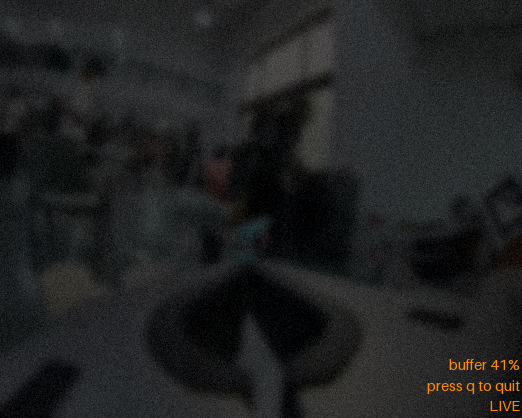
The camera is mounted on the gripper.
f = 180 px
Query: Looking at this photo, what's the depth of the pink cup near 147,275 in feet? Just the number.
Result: 0.9
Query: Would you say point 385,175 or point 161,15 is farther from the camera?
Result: point 161,15
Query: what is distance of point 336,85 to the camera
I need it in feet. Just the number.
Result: 7.4
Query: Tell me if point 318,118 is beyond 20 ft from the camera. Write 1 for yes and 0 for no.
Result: 0
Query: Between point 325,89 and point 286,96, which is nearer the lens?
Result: point 325,89
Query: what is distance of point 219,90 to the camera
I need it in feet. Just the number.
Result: 17.8
